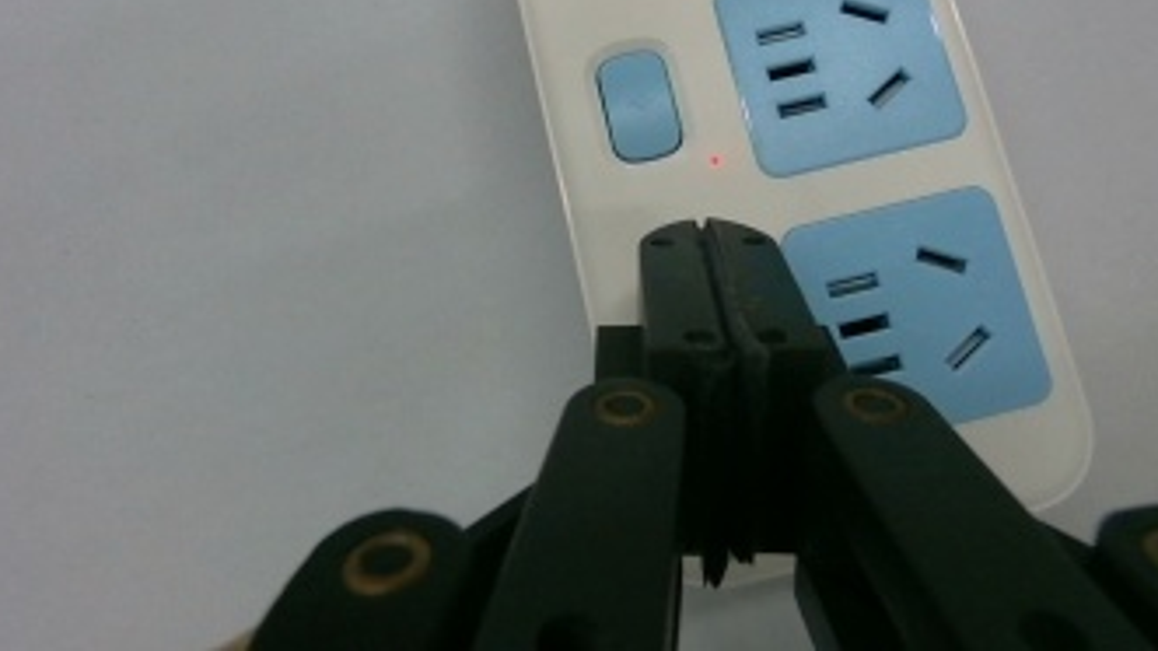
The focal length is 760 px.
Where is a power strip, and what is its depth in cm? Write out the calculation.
Pixel: (879, 75)
Opposite edges: (567, 215), (984, 96)
Span in pixels = sqrt((984 - 567)**2 + (215 - 96)**2) = 434 px
Physical span ~ 6.9 cm
Distance from the camera = focal length * physical span / span in pixels = 760 * 6.9 / 434 = 12.1 cm
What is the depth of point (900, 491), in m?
0.06
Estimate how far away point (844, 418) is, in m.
0.07
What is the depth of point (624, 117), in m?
0.12
